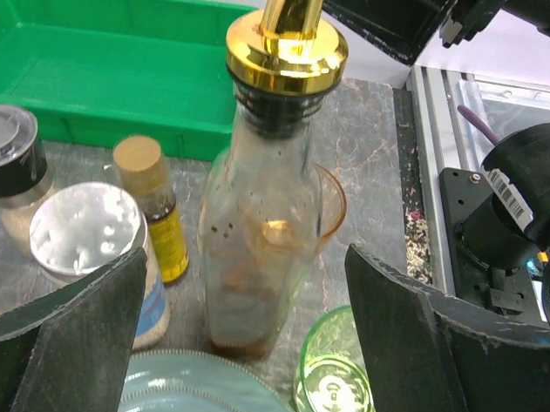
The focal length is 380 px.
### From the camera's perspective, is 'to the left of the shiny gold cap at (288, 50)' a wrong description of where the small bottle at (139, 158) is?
No.

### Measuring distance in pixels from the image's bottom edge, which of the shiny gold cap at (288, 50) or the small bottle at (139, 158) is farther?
The shiny gold cap.

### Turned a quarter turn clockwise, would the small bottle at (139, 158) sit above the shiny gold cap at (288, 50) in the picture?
Yes.

